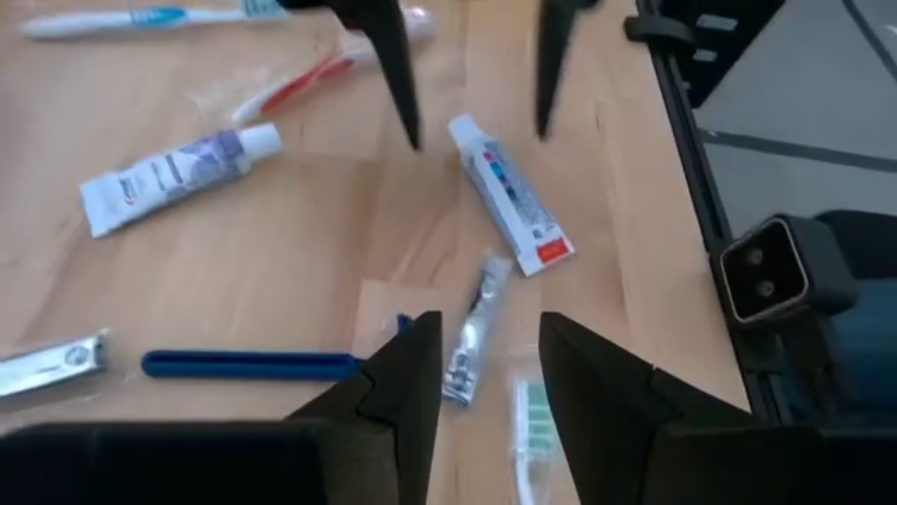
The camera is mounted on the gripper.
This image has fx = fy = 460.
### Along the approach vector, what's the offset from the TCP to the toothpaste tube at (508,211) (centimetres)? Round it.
14 cm along the approach axis.

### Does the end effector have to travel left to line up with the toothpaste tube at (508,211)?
no

